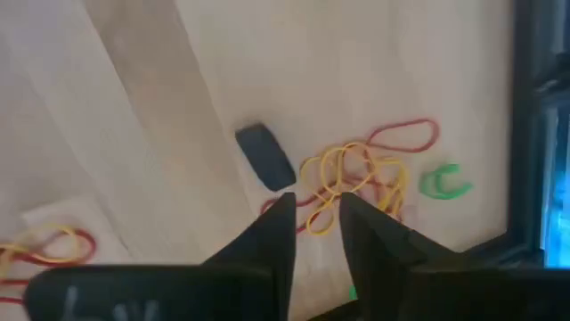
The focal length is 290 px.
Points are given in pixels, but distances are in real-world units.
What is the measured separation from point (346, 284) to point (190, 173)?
0.586 feet

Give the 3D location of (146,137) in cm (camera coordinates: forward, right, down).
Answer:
(18.7, -8.9, -1.4)

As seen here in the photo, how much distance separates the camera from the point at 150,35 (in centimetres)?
16.9

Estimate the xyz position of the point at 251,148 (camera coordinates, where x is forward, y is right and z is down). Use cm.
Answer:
(20.4, -2.3, -0.8)

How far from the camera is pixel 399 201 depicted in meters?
0.26

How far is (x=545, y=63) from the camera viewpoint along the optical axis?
0.23 m

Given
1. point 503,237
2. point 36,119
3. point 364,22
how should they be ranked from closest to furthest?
point 36,119
point 364,22
point 503,237

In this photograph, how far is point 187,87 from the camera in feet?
0.60

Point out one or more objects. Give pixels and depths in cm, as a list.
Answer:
- small dark block [265, 156]: 20.7 cm

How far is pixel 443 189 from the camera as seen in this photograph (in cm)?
26.3

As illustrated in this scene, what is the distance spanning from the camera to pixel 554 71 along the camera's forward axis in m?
0.23

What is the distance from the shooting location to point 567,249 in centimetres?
29.5

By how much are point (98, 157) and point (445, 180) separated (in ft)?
0.91

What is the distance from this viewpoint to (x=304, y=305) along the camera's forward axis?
26.7cm

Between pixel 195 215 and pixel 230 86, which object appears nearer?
pixel 230 86

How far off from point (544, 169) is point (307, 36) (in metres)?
0.25

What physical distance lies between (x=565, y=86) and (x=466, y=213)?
0.13 m

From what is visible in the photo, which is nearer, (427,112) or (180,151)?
(180,151)
